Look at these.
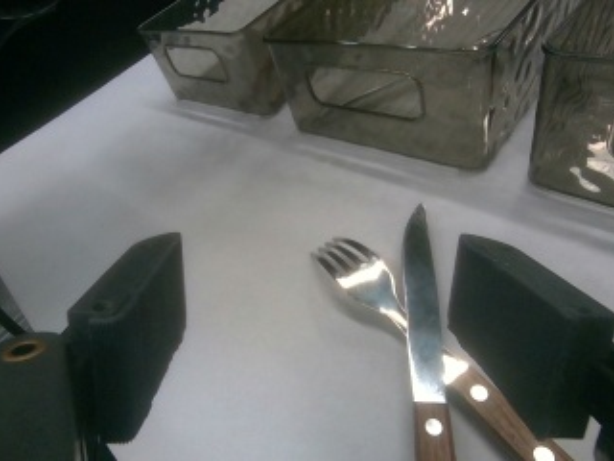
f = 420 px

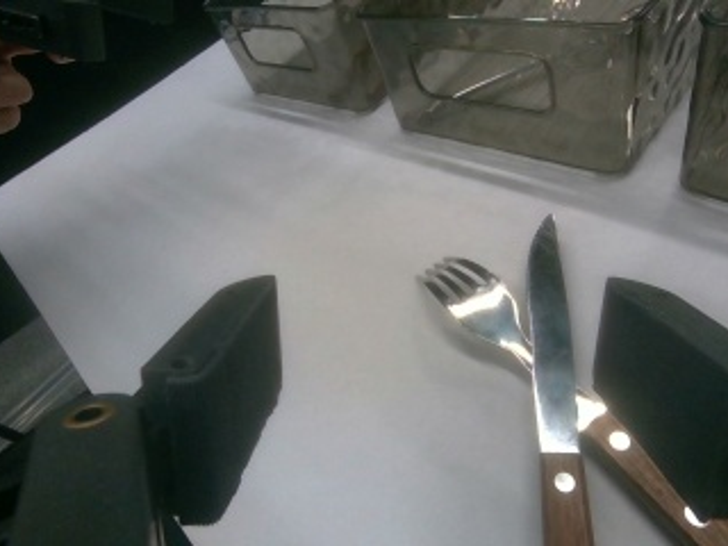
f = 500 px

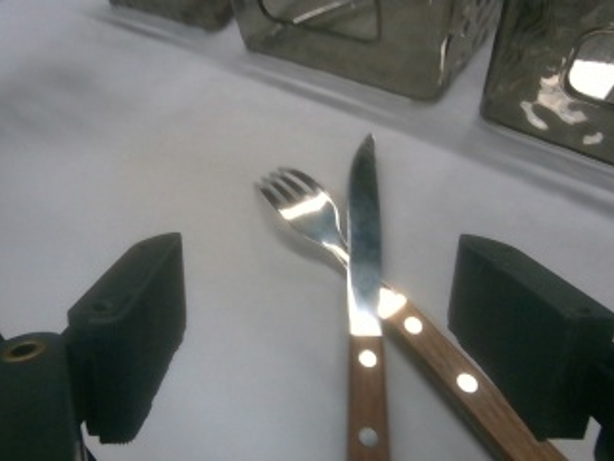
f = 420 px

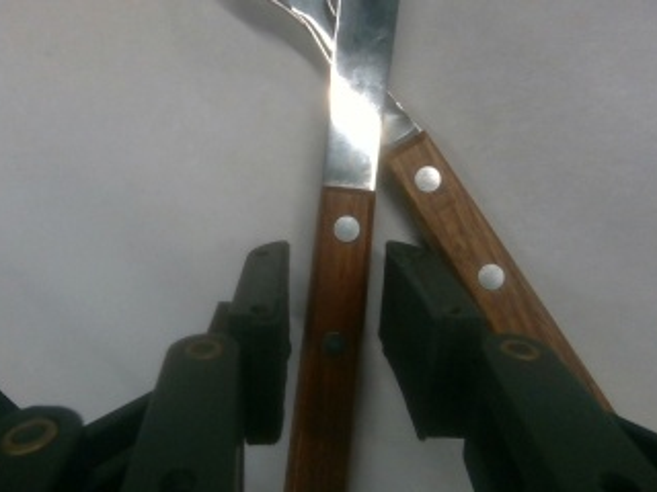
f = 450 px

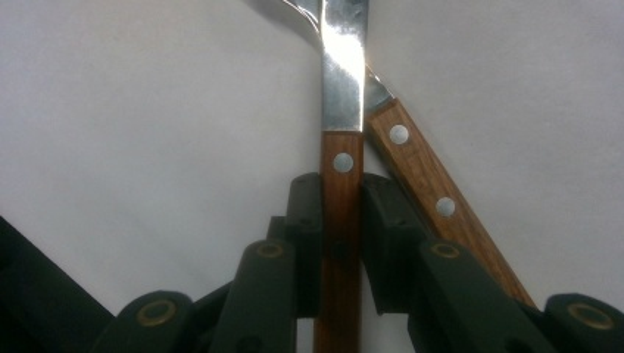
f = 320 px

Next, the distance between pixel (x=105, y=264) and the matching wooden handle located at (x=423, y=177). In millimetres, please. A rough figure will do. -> 118 millimetres.
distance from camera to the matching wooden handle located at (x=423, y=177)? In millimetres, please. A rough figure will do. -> 101 millimetres.
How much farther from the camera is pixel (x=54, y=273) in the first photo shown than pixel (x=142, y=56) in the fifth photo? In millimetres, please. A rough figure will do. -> 178 millimetres.
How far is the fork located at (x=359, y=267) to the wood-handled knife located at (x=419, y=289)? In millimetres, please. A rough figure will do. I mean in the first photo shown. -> 31 millimetres.
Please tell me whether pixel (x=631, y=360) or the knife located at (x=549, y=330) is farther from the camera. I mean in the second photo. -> The knife located at (x=549, y=330).
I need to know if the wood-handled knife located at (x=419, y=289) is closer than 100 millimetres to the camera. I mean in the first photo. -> No.
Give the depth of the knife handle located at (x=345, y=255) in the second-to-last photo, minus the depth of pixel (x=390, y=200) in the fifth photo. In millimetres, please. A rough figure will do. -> 27 millimetres.
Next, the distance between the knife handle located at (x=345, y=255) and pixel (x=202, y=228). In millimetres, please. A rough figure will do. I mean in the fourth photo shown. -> 40 millimetres.
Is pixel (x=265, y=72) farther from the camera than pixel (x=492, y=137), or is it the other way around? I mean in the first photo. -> Pixel (x=265, y=72).
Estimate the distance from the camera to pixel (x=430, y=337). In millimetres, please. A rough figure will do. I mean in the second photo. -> 211 millimetres.
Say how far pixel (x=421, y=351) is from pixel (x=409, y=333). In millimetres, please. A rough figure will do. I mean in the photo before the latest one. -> 5 millimetres.
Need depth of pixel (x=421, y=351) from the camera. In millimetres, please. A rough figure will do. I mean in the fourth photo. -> 75 millimetres.
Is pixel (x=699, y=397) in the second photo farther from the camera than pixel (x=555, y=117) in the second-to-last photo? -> No.
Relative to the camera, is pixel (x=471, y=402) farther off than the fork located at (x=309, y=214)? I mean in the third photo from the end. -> No.
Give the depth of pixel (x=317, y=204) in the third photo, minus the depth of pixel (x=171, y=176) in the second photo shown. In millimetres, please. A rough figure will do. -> -191 millimetres.
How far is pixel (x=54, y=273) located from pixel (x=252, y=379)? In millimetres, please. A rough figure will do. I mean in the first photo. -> 190 millimetres.
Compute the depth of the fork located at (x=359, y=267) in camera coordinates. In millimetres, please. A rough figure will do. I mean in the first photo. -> 213 millimetres.
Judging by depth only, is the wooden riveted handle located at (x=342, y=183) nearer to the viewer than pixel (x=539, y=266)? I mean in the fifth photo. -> Yes.
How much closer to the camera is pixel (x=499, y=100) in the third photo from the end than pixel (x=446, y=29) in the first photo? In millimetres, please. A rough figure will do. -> 164 millimetres.
